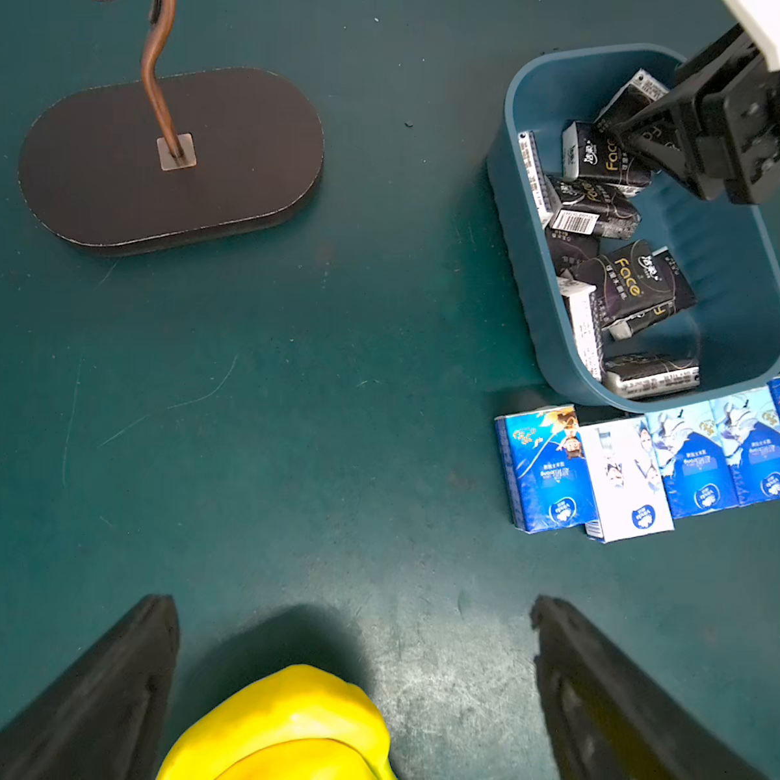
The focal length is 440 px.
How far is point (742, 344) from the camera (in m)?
0.31
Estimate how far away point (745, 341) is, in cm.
30.4
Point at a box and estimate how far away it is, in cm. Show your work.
Pixel: (537, 437)
Edges: (506, 477), (585, 461)
Apparent size = √((585 − 506)² + (477 − 461)²) = 81 px
Real size ≈ 5.4 cm
Distance = focal length × real size ÷ apparent size = 440 × 5.4 ÷ 81 = 29.3 cm
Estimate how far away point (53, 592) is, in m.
0.28
